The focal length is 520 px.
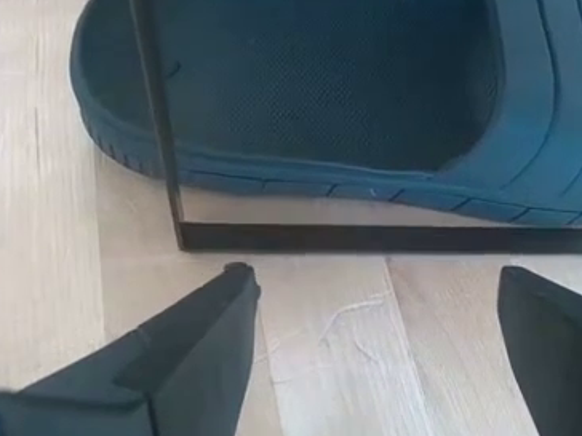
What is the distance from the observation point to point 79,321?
16.4cm

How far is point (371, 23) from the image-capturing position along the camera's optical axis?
0.21 meters

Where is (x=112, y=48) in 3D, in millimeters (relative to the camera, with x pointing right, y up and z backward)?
(-61, 58, -183)

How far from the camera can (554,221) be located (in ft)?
0.61

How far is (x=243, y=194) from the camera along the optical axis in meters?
0.18

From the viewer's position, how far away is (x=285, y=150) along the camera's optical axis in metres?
0.18

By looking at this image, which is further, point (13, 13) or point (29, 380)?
point (13, 13)

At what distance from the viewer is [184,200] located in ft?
0.61

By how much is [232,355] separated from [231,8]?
0.16 m

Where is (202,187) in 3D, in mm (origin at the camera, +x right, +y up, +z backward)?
(-30, 10, -181)

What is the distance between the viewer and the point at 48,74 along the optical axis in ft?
0.67

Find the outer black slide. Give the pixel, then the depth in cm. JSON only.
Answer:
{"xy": [427, 74], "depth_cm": 20.4}

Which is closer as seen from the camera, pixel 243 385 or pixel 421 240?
pixel 243 385

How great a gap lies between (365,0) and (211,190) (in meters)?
0.10

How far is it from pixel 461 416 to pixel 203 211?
11.0cm

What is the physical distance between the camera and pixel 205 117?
18.5 cm

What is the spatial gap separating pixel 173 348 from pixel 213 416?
19mm

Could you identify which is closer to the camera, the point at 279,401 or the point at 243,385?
the point at 243,385
